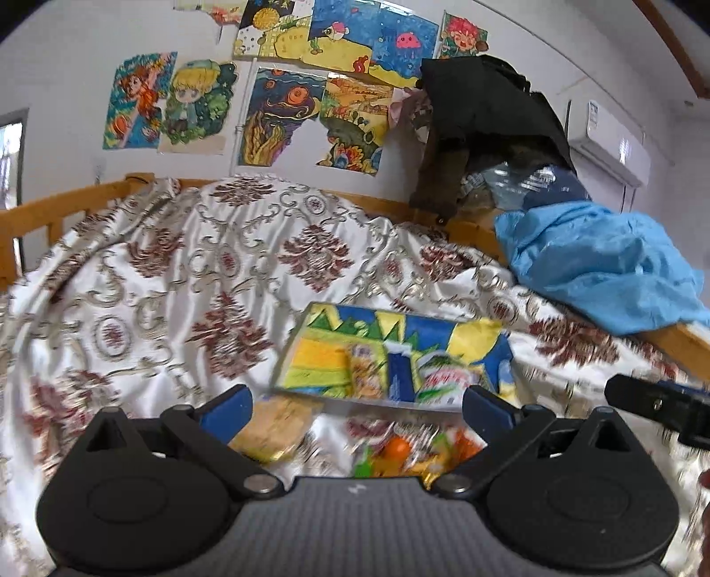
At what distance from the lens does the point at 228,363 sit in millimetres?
430

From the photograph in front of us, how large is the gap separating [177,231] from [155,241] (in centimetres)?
6.4

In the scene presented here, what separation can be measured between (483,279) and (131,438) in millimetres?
757

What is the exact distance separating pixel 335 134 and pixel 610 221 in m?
0.943

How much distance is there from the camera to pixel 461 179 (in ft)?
2.896

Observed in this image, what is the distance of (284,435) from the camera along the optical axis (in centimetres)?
30.4

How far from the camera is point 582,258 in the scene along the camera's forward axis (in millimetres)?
534

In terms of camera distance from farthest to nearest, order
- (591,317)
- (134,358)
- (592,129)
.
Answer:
(592,129) > (591,317) > (134,358)

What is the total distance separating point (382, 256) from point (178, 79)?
981mm

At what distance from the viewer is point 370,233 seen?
30.97 inches

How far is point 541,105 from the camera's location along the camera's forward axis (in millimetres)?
1031

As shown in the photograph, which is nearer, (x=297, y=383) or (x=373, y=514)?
(x=373, y=514)

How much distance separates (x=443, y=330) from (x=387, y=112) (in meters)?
0.913

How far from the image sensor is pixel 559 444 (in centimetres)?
7.6

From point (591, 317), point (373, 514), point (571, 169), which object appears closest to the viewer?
point (373, 514)

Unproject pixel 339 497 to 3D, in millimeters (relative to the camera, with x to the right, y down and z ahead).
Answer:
(-4, 37, 58)

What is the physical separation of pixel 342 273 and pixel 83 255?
527 millimetres

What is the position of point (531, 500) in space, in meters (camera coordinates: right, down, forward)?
(0.034, 0.037, 0.050)

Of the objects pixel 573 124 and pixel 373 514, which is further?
pixel 573 124

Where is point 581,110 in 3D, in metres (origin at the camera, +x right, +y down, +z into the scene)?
(1.131, -1.004, 1.152)

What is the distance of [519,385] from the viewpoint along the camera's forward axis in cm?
44.1

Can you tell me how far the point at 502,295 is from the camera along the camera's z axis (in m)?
0.661
